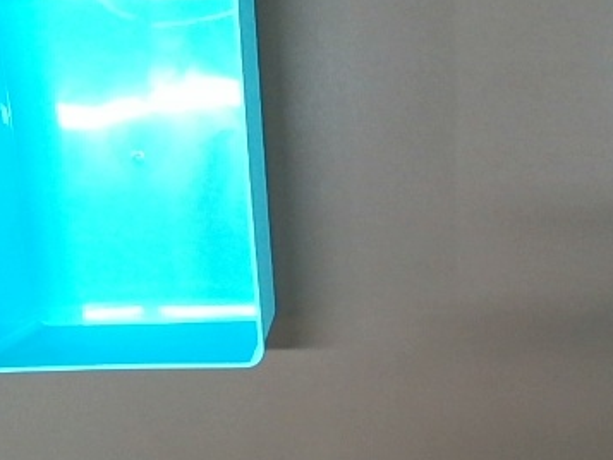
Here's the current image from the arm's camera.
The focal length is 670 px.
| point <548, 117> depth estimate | 55.4 centimetres. |
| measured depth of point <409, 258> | 58.6 centimetres. |
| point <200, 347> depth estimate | 56.0 centimetres. |
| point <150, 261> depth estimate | 62.0 centimetres. |
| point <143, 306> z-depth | 62.7 centimetres. |
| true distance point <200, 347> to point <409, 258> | 19.5 centimetres. |
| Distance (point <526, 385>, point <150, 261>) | 36.1 centimetres. |
